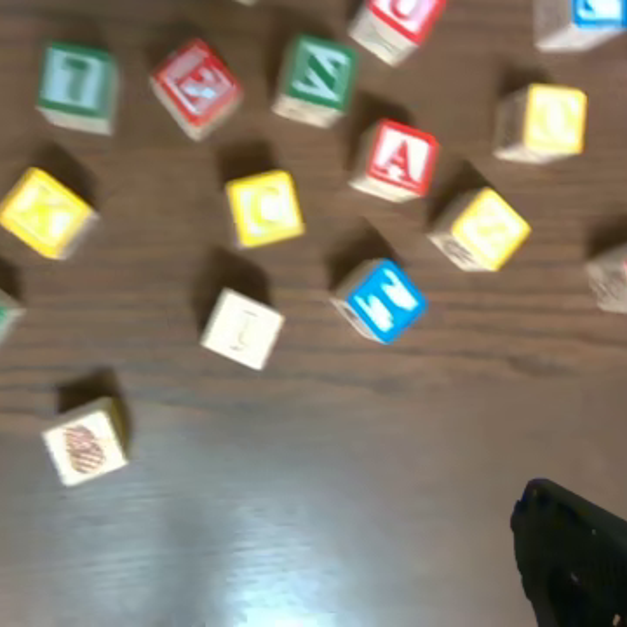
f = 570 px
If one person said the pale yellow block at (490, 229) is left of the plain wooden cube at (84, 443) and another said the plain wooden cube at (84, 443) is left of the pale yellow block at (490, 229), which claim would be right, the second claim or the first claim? the second claim
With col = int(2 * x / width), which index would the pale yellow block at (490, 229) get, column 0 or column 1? column 1
